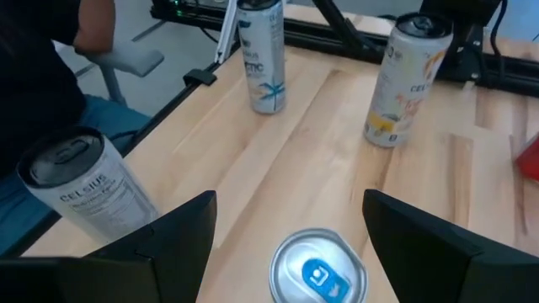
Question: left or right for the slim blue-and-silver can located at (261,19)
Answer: left

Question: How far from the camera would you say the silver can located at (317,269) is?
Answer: 0.146 metres

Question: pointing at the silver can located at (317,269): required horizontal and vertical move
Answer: right by 0.016 metres, then down by 0.055 metres

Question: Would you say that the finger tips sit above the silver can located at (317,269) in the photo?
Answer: yep

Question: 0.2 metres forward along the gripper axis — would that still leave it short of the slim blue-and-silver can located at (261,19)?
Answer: yep

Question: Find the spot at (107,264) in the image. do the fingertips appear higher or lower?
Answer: higher

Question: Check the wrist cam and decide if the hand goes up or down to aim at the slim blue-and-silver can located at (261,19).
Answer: up

